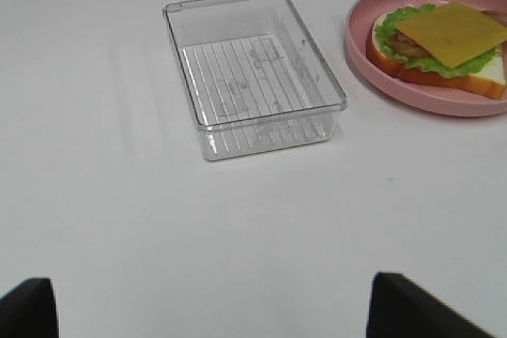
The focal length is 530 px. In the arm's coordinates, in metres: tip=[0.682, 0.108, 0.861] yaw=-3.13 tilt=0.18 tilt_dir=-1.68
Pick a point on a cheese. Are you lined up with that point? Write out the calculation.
Cheese: pixel (454, 31)
Going straight down, the gripper lands at: (195, 146)
Offset right in the picture: about 0.223 m
Offset up in the picture: about 0.095 m
Picture right, in the arm's axes = (cos(yaw), sin(yaw)) = (cos(-3.13), sin(-3.13)) = (-1.000, -0.012)
Picture up, in the arm's axes = (-sin(yaw), cos(yaw)) = (0.012, -1.000)
Move = offset right * picture right + offset up * picture up = 0.223 * (-1.000, -0.012) + 0.095 * (0.012, -1.000) = (-0.222, -0.098) m
New position = tip + move = (0.682, 0.108) + (-0.222, -0.098) = (0.460, 0.010) m
Length of the move = sqrt((-0.222)^2 + (-0.098)^2) = 0.243 m
Lined up (within 0.02 m)? 0.243 >= 0.02, so no
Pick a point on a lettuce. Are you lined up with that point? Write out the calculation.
Lettuce: pixel (385, 30)
Going straight down, the gripper lands at: (195, 146)
Offset right in the picture: about 0.169 m
Offset up in the picture: about 0.096 m
Picture right, in the arm's axes = (cos(yaw), sin(yaw)) = (cos(-3.13), sin(-3.13)) = (-1.000, -0.012)
Picture up, in the arm's axes = (-sin(yaw), cos(yaw)) = (0.012, -1.000)
Move = offset right * picture right + offset up * picture up = 0.169 * (-1.000, -0.012) + 0.096 * (0.012, -1.000) = (-0.168, -0.098) m
New position = tip + move = (0.682, 0.108) + (-0.168, -0.098) = (0.514, 0.010) m
Length of the move = sqrt((-0.168)^2 + (-0.098)^2) = 0.194 m
Lined up (within 0.02 m)? 0.194 >= 0.02, so no
